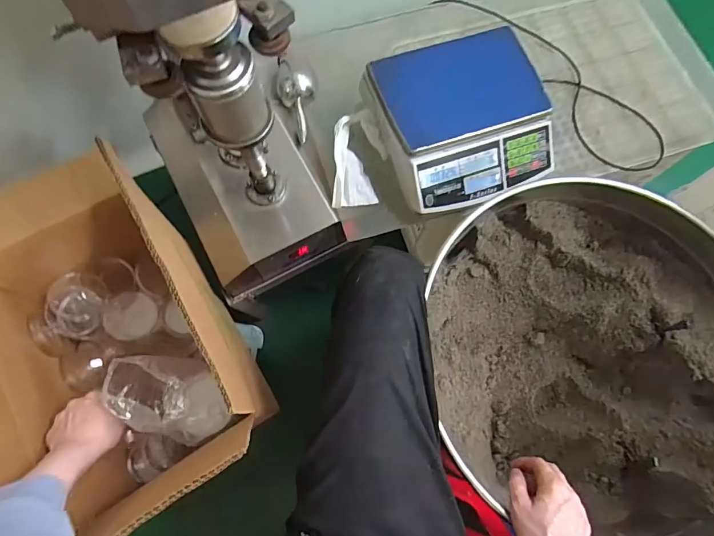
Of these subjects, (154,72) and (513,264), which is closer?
(154,72)

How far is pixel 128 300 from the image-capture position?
75.5 centimetres

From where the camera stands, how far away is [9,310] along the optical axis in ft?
2.077

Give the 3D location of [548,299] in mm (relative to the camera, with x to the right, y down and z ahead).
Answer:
(336, 55, 732)

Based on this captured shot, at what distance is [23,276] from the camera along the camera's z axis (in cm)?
65.3

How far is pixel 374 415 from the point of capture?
1.532 feet

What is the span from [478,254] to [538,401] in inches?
11.25

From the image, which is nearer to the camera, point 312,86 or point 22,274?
point 22,274

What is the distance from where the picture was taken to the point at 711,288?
65.4 cm

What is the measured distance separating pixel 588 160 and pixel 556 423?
50.8cm

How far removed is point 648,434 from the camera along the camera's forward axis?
2.124ft

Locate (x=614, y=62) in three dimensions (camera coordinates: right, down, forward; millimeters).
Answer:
(574, -457, 931)

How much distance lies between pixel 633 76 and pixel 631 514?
873mm

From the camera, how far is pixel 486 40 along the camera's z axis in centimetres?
75.1

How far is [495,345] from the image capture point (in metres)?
0.754

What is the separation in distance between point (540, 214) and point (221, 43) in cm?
54.3

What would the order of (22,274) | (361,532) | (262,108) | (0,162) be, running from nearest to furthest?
(361,532), (262,108), (22,274), (0,162)

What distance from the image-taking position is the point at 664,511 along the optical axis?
593 millimetres

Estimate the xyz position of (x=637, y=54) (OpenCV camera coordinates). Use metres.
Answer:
(0.624, -0.475, 0.931)

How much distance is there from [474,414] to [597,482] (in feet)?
0.690

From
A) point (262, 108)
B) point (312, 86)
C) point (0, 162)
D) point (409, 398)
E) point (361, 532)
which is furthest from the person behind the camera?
point (0, 162)

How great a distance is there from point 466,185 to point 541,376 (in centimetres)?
35.5

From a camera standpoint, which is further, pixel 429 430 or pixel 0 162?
pixel 0 162
